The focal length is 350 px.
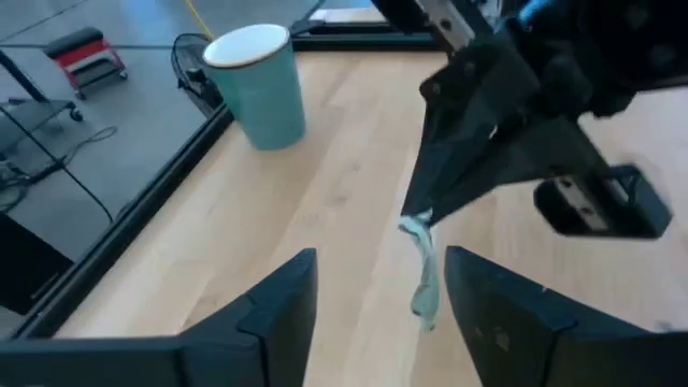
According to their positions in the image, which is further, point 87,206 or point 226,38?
point 87,206

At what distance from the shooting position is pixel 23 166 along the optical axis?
6.712 ft

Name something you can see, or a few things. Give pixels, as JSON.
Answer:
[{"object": "packet", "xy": [415, 227]}]

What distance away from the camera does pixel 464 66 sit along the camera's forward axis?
0.16m

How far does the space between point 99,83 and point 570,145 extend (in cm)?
336.1

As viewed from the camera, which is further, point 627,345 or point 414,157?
point 414,157

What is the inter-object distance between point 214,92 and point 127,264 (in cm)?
145.9

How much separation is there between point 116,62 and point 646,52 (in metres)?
3.35

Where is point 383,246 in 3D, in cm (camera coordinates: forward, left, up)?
(30.4, -3.2, -4.3)

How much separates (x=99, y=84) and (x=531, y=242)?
3.30 metres

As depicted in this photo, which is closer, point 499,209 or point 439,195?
point 439,195

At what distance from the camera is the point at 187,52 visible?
5.025 ft

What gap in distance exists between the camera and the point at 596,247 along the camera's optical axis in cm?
27.3

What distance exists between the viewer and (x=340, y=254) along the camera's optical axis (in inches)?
12.04

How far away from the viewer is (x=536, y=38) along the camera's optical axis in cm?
14.9

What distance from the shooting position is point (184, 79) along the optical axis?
1.66 metres

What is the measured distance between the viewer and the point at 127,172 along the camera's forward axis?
186.5 centimetres

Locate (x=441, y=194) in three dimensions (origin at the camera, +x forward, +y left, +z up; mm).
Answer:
(145, -39, 1)
